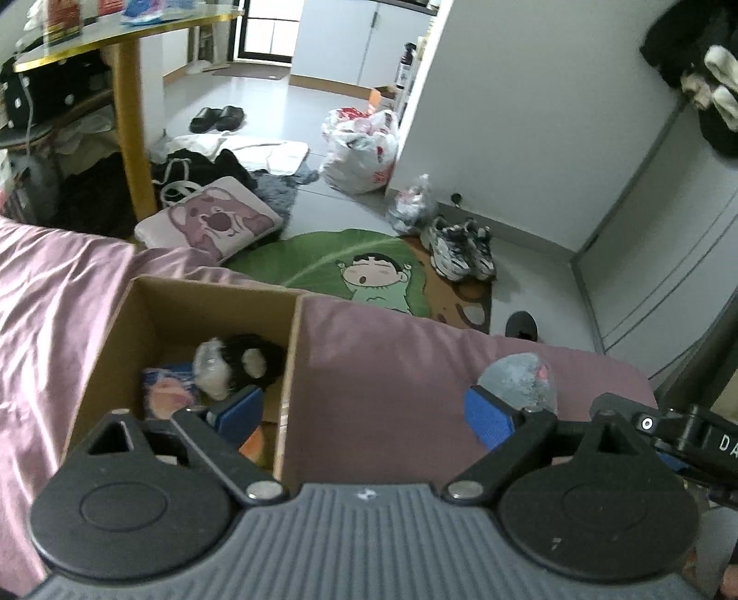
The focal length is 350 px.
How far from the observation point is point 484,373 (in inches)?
12.71

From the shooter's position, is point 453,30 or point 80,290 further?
point 453,30

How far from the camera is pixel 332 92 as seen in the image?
1.954 metres

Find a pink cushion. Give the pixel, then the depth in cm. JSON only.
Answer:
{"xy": [211, 222], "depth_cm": 87.5}

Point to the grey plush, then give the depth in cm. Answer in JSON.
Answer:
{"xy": [519, 381], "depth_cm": 27.6}

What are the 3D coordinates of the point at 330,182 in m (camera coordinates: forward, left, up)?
(1.242, 0.132, 0.481)

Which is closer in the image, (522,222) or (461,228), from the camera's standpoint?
(461,228)

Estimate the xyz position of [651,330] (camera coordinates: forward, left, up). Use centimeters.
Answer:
(83.0, -93.4, -7.1)

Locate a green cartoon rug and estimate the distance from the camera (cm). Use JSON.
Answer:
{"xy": [350, 268], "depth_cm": 102.4}

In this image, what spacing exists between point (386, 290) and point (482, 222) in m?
0.569

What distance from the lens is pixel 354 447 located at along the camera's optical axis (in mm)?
281

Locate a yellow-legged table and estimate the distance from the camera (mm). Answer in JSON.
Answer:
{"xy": [133, 129], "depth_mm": 620}

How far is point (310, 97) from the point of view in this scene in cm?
183.2

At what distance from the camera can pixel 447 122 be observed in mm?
1002

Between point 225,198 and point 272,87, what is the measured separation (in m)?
1.459

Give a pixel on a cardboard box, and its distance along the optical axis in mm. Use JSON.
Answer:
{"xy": [223, 311], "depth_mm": 263}

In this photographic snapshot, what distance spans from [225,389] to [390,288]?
78.5 cm

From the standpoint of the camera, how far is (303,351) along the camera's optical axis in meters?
0.258

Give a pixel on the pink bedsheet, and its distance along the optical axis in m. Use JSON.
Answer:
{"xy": [378, 369], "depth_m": 0.332}

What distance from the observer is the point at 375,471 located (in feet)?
0.892

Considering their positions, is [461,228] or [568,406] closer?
[568,406]

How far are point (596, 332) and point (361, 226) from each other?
0.982m

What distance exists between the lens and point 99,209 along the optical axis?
0.766 m
